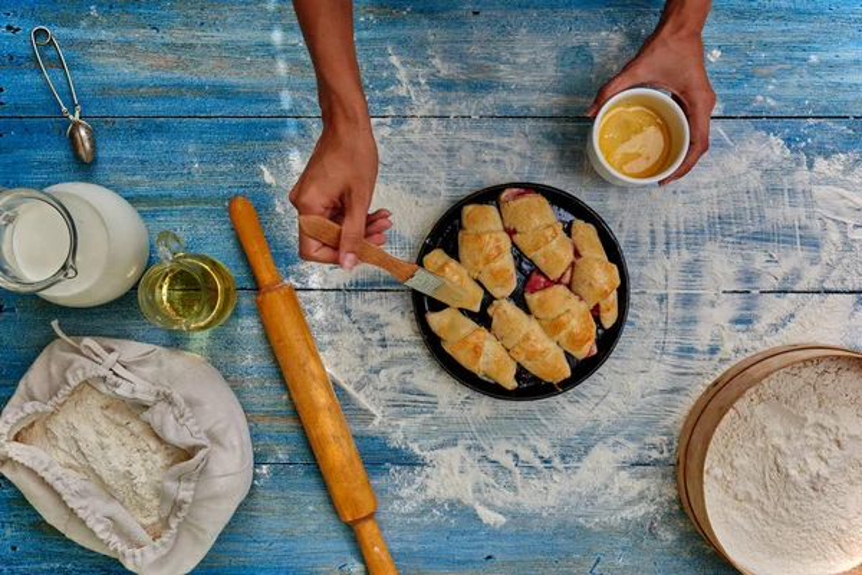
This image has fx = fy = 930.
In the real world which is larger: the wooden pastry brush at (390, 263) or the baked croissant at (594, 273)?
The wooden pastry brush.

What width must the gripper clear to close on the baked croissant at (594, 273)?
4.5 centimetres.

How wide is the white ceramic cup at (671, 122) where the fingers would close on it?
9.3 centimetres.

